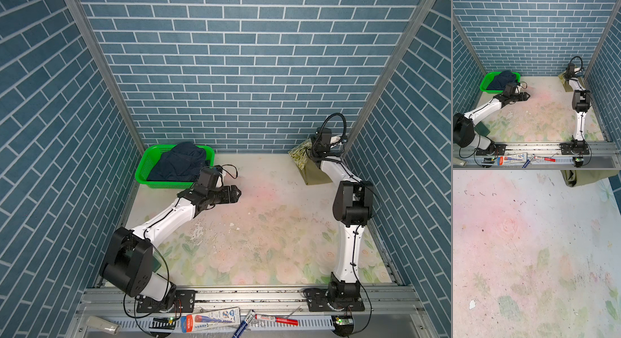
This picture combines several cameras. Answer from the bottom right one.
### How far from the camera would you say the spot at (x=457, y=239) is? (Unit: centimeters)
25.0 centimeters

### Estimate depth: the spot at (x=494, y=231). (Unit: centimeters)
30.0 centimeters

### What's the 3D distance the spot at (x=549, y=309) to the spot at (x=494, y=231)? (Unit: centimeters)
16.4 centimeters

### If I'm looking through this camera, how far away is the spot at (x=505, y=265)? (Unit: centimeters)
30.7 centimeters

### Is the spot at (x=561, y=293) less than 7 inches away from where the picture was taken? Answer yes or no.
no

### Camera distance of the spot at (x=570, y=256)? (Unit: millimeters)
437 millimeters

